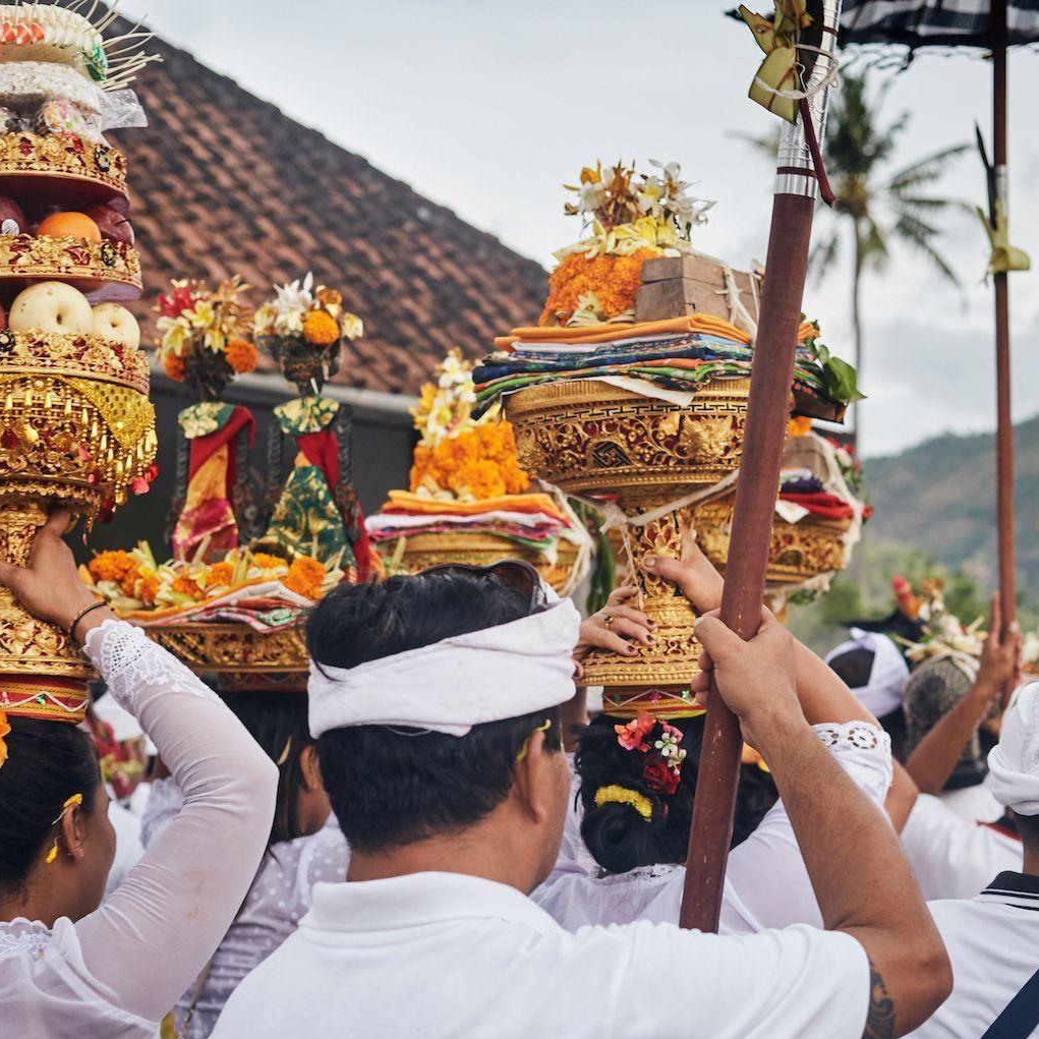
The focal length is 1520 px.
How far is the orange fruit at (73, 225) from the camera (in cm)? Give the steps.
Endpoints: (37, 227), (101, 234)
Real size ≈ 12.8 cm
Apparent size = sqrt((101 - 37)^2 + (234 - 227)^2) = 64 px
Distance from the camera = focal length * real size / apparent size = 1520 * 12.8 / 64 = 304.0 cm
